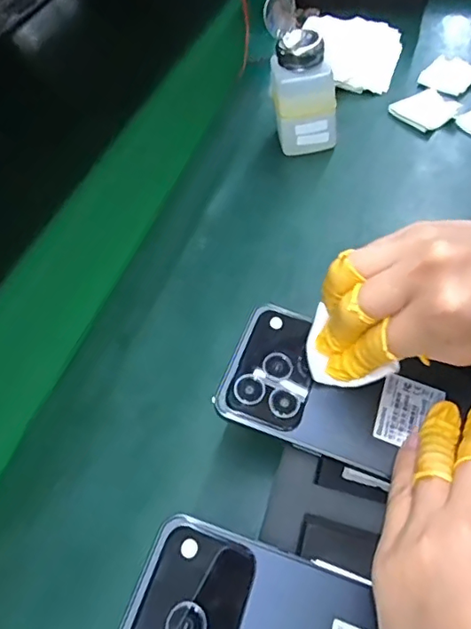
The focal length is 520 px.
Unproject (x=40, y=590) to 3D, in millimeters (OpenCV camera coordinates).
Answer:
(-101, 142, 300)

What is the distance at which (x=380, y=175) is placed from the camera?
457mm

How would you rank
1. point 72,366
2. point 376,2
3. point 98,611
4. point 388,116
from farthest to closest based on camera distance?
point 376,2
point 388,116
point 72,366
point 98,611

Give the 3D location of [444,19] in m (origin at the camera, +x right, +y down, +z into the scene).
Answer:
(0.246, -0.347, 0.567)

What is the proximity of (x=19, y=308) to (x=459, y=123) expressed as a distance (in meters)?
0.414

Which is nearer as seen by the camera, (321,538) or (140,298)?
(321,538)

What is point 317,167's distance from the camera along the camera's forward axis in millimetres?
476

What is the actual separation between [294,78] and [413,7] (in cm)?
31.8

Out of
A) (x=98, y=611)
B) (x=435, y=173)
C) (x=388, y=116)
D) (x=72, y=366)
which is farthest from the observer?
(x=388, y=116)

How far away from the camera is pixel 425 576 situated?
0.217 metres

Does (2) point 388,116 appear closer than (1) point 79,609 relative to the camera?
No

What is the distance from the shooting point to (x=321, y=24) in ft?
1.901

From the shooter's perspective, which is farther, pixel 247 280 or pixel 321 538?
pixel 247 280

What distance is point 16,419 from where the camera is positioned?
366mm

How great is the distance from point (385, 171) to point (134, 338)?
0.263 meters

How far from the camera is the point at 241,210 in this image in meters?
0.457

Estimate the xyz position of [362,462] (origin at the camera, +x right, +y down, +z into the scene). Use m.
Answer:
(0.067, 0.077, 0.282)

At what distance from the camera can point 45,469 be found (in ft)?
1.117

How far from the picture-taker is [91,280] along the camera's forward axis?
0.432 m

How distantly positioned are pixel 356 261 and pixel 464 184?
0.768 feet

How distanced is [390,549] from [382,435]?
67 millimetres

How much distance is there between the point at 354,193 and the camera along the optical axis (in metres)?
0.458
